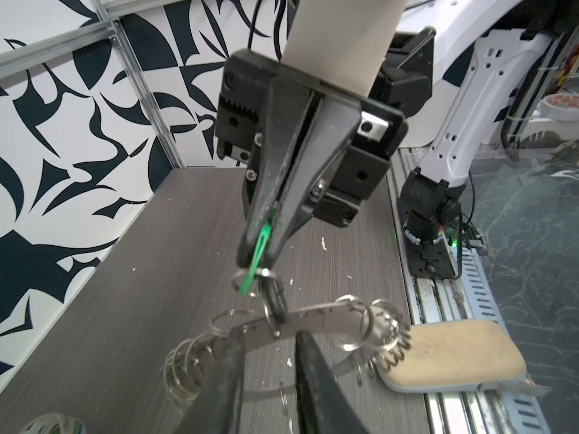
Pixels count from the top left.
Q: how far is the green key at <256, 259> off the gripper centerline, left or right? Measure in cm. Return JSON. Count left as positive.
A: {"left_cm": 0.3}
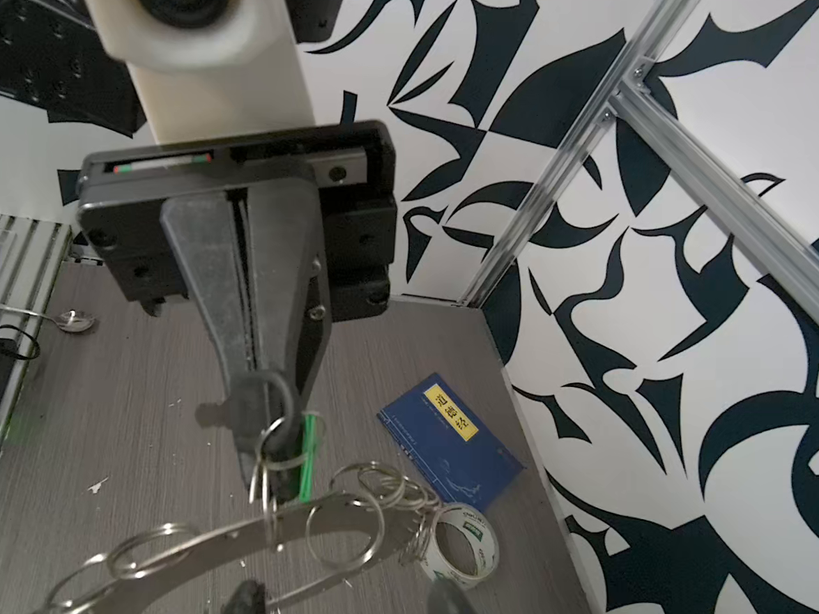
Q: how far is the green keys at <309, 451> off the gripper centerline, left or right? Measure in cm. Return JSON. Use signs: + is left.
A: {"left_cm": 1.0}
